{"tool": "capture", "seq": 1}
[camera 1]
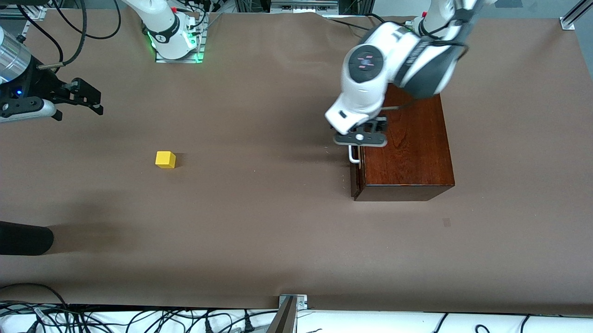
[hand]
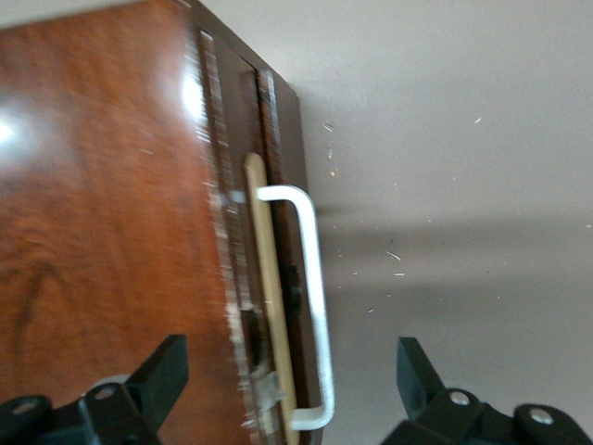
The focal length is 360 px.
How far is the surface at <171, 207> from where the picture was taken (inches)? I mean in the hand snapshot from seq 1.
Around 6.6 in

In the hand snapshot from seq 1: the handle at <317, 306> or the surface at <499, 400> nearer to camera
The handle at <317, 306>

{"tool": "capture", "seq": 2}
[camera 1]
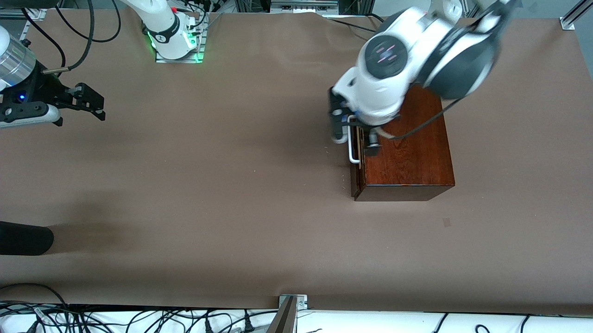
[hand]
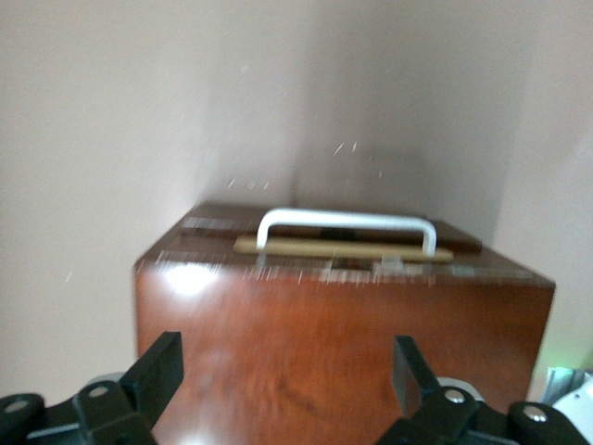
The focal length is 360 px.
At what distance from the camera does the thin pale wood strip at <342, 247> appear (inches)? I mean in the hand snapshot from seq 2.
Around 12.8 in

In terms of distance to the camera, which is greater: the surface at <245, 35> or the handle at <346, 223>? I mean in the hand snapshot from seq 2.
The surface at <245, 35>

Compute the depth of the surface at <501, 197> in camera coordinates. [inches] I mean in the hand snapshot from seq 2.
Around 19.6 in

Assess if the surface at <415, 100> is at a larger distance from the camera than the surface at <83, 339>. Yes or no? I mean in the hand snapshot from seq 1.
Yes

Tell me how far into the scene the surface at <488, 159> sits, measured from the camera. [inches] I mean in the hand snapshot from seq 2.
Around 19.0 in

